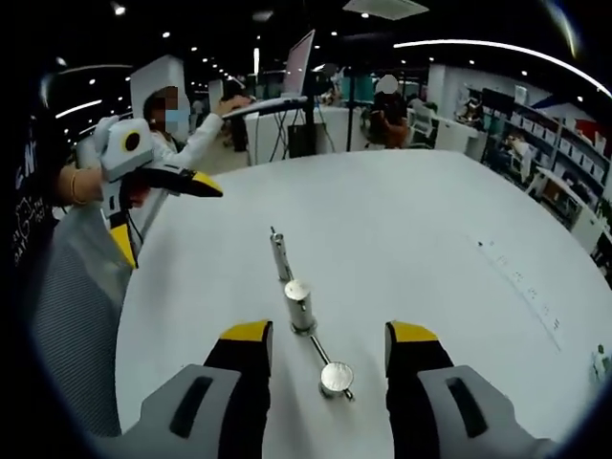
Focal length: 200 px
Q1. whether the point at (320, 274) is farther from the viewer than the cotter pin @ (317, 349)
Reply YES or NO.
A1. YES

Q2. Okay, the point at (279, 388) versus the point at (391, 209): which one's closer to the camera? Tell me briefly.
A2. The point at (279, 388), I think.

Q3. How far away from the viewer does the point at (240, 222) sit? Use millimeters. A rough figure will do. Tell me briefly.
A3. 329 millimeters or so.

